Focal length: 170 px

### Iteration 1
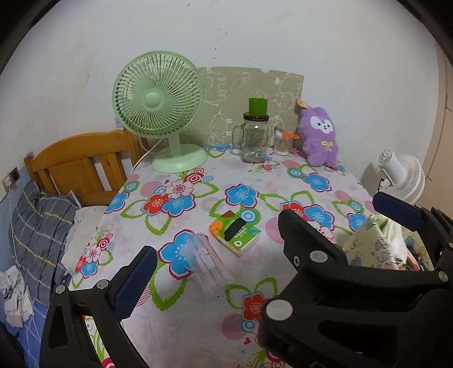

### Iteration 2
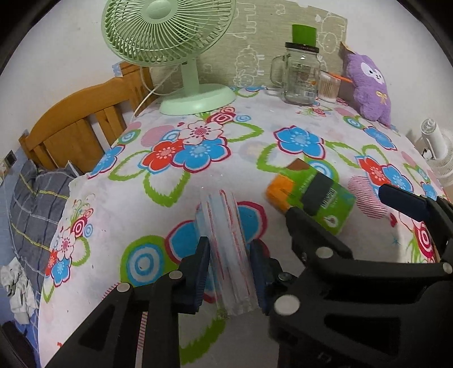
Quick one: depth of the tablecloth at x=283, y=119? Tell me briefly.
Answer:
Around 26.7 centimetres.
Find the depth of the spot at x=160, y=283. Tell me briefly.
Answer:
Roughly 6.5 centimetres from the viewpoint.
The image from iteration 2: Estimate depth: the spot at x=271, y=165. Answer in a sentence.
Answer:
Its depth is about 19.2 centimetres.
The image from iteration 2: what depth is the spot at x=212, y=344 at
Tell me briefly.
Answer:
Depth: 8.6 centimetres.
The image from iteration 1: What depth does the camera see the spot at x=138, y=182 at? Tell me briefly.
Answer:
Around 42.8 centimetres.
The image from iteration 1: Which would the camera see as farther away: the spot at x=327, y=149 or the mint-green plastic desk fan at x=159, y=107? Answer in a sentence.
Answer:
The spot at x=327, y=149 is farther.
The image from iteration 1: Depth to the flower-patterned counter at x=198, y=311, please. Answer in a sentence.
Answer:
It's roughly 19.3 centimetres from the lens.
